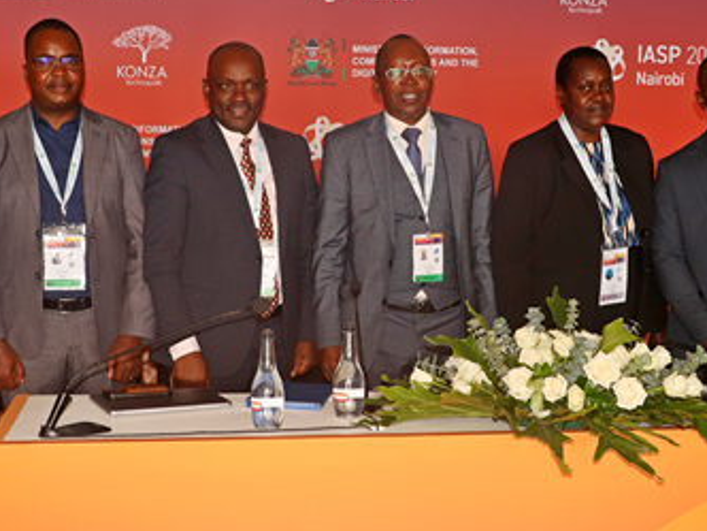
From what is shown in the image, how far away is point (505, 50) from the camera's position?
468 cm

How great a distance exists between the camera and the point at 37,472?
2203 mm

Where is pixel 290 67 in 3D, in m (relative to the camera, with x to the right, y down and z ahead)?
(-0.29, -0.91, 4.59)

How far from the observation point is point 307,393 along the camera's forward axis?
2689 millimetres

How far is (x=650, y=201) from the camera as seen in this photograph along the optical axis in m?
3.74

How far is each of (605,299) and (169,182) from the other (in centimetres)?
163

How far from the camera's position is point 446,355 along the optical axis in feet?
11.8

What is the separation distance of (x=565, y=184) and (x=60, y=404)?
79.8 inches

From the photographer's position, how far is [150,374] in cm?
322

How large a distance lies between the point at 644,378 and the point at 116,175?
1.91m

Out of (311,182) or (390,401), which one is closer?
(390,401)

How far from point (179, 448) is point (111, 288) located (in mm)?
1272

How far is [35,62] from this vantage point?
3.36 meters

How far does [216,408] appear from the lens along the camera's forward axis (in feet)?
8.55

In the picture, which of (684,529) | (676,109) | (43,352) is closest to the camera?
(684,529)

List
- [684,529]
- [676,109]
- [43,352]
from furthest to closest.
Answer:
[676,109] > [43,352] > [684,529]

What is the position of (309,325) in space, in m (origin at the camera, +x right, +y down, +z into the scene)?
(-0.16, 0.22, 3.58)

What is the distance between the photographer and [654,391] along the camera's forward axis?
2429mm

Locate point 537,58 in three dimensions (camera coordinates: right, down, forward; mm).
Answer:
(868, -972, 4705)

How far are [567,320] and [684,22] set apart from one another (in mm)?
2688

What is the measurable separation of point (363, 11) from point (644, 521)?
9.60 ft

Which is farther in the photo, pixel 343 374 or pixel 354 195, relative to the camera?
pixel 354 195

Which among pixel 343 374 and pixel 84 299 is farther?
pixel 84 299
